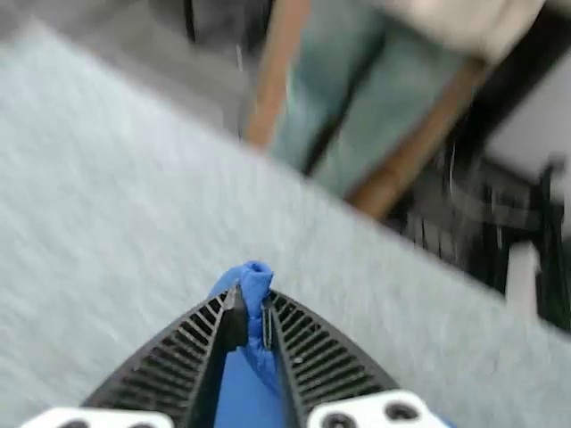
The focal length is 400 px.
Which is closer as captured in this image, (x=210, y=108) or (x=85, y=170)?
(x=85, y=170)

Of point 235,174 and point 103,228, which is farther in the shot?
point 235,174

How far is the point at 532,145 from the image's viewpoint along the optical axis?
4.987 feet

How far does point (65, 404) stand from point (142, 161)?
25.2cm

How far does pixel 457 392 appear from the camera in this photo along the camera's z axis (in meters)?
0.391

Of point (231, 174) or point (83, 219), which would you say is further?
point (231, 174)

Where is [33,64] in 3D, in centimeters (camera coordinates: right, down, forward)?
(-30.0, -18.1, 50.5)

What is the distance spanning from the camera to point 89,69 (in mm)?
520

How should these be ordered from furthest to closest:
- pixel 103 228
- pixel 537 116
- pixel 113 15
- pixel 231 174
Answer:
1. pixel 113 15
2. pixel 537 116
3. pixel 231 174
4. pixel 103 228

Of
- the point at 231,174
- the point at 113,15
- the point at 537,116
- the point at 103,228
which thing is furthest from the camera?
the point at 113,15

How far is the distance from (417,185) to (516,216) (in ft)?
1.259

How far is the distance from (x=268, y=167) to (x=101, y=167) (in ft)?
0.622

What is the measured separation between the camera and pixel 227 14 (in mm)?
1906

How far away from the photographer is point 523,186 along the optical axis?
162.8 cm

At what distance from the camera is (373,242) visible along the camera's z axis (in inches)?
18.38

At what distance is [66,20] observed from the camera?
165.6 centimetres

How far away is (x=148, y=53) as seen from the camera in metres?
1.662

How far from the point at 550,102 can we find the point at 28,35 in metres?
1.537

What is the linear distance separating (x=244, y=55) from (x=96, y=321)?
162.4 cm

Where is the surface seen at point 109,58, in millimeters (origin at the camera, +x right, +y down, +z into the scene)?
(-653, -597, 1600)

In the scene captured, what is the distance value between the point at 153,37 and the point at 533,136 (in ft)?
5.077

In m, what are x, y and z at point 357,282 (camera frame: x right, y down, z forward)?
(0.087, 0.077, 0.434)

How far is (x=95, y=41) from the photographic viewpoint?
163.4cm
